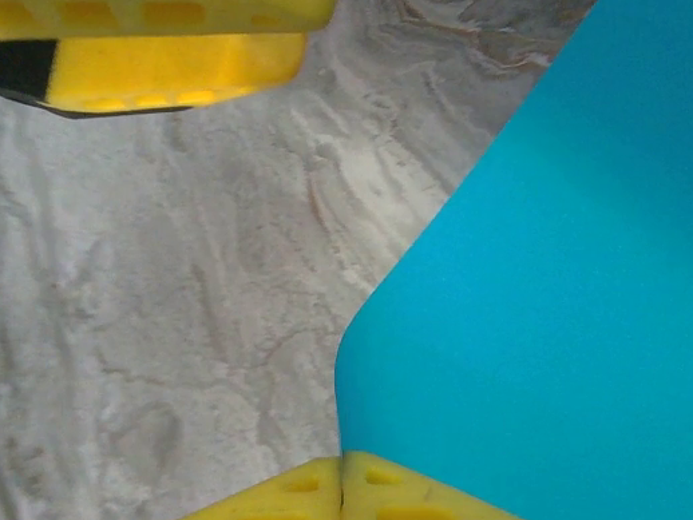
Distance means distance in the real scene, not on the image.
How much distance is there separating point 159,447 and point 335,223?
0.344ft

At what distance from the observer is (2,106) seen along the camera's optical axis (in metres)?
0.35

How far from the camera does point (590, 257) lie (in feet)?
0.39

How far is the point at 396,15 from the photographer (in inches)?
7.98

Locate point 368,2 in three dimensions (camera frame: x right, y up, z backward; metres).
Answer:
(0.009, 0.103, -0.213)

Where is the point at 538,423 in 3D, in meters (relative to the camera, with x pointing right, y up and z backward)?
(0.043, -0.036, -0.115)

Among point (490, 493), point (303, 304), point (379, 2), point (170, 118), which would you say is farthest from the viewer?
point (170, 118)

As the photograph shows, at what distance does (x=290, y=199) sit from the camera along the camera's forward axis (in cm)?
19.8

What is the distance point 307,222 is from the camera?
0.19m

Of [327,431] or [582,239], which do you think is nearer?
[582,239]

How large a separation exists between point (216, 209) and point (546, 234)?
13.7 cm

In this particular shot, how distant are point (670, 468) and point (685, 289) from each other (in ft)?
0.12

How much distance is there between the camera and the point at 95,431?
208 mm

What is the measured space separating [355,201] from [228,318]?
0.210ft

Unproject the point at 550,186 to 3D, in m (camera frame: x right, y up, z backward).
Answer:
(0.049, 0.018, -0.128)

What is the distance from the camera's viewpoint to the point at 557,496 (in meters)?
0.11

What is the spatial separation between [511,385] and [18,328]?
0.811ft

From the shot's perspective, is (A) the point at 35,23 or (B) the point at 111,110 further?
(B) the point at 111,110

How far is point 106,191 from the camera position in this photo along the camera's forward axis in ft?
0.85

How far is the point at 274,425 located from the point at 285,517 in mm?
103

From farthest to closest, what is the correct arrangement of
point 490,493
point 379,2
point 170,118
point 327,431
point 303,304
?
point 170,118
point 379,2
point 303,304
point 327,431
point 490,493

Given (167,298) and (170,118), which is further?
(170,118)

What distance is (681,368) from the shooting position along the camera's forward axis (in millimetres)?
104
